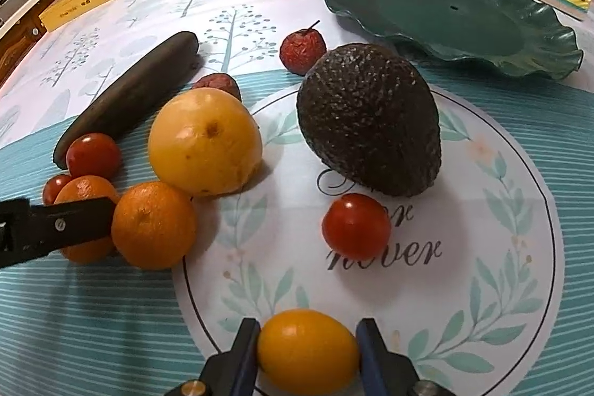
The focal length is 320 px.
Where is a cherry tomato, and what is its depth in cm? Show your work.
Pixel: (355, 225)
Edge pixels: (327, 212), (387, 242)
Size in pixels = √((387 − 327)² + (242 − 212)²) = 67 px
Real size ≈ 2.6 cm
Distance from the camera = focal length × real size ÷ size in pixels = 320 × 2.6 ÷ 67 = 12.4 cm
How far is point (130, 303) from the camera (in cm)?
14.0
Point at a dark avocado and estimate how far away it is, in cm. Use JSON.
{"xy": [366, 108], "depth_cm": 11.2}
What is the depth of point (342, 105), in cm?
11.5
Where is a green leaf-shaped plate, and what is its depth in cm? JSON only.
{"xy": [452, 10], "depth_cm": 21.3}
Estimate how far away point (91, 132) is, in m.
0.163
